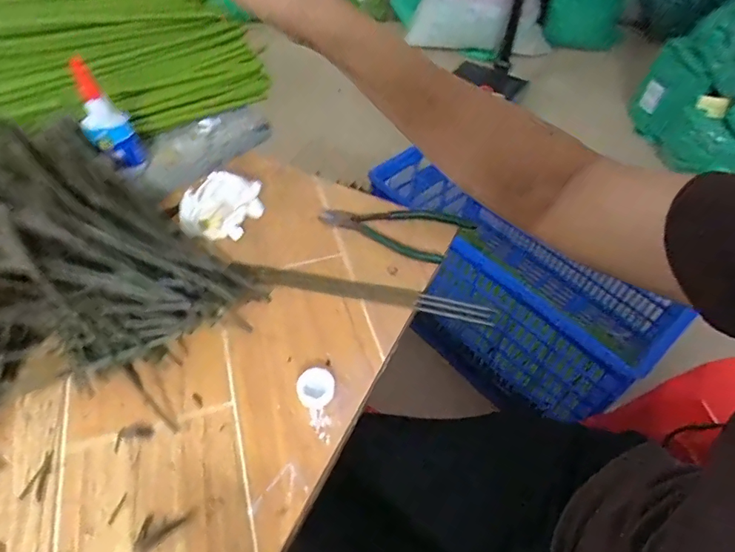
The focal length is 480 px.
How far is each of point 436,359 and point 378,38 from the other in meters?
0.943

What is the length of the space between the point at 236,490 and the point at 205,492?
24 mm

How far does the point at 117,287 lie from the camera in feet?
1.451

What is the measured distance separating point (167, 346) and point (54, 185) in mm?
181

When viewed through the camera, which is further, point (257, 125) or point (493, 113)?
point (257, 125)

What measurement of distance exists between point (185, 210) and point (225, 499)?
31.4 centimetres

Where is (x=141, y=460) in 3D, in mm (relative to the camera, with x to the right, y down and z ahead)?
(-188, 153, 396)

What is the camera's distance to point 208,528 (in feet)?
1.197

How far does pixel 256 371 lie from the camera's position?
1.460 feet

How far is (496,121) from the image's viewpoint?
1.097ft

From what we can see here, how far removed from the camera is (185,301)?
18.14 inches

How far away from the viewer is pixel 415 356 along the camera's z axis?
3.881 feet

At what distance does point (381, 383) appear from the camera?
1163 mm

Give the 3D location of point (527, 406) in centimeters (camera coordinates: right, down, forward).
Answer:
(34.1, 27.8, 101.6)

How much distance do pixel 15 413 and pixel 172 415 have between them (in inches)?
5.33

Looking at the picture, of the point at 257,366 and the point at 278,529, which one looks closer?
the point at 278,529

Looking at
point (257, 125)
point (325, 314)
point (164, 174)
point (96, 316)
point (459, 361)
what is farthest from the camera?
point (459, 361)

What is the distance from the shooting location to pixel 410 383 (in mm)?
1175

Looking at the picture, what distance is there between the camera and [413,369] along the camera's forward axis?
1.185 metres

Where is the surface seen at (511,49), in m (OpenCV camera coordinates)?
(0.642, -1.008, 2.119)

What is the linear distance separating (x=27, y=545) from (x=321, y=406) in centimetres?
23.9

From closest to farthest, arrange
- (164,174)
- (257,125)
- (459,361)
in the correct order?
(164,174) < (257,125) < (459,361)

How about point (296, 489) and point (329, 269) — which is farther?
point (329, 269)
